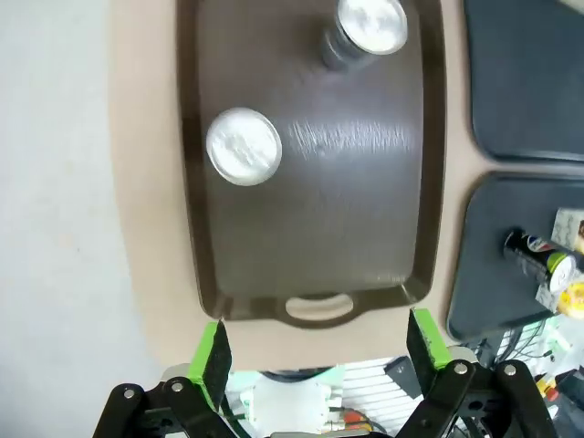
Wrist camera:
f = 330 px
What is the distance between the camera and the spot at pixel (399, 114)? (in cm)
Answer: about 34.4 cm
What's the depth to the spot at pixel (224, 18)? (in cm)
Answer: about 29.7 cm
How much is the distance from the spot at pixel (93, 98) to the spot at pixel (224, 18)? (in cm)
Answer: about 17.2 cm
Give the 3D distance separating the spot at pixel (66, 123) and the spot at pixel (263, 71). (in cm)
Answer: about 24.1 cm
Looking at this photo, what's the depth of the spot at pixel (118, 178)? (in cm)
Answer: about 34.2 cm
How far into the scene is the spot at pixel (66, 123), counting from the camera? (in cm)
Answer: about 31.6 cm
